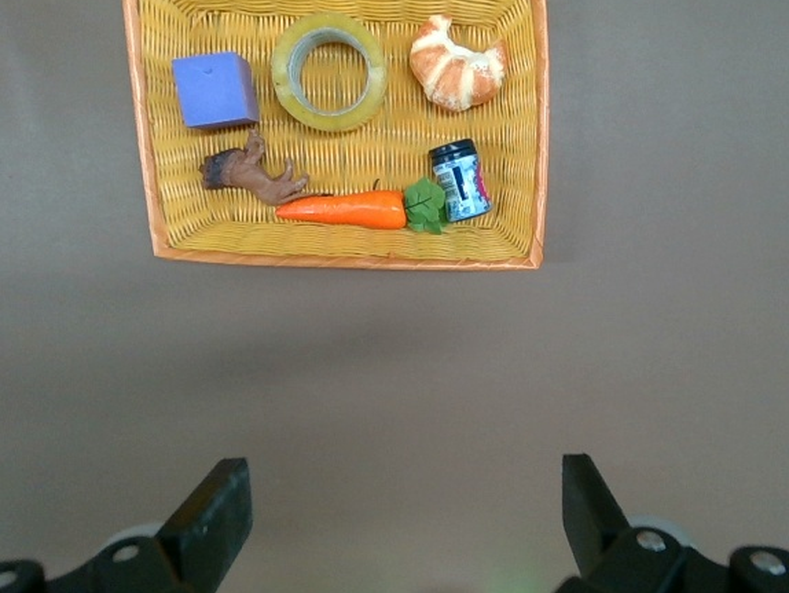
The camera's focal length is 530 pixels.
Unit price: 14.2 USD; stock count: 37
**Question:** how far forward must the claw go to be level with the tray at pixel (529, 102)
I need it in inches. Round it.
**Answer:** 15

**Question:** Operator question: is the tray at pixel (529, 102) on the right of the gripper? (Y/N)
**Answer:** Y

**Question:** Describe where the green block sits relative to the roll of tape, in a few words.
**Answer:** The block is blue-purple, left of the tape.

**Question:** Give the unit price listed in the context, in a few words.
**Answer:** 14.2 USD

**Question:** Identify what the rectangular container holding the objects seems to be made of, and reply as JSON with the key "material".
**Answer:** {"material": "woven wicker"}

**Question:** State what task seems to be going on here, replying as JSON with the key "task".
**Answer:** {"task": "robot picking or placing assorted objects in a container"}

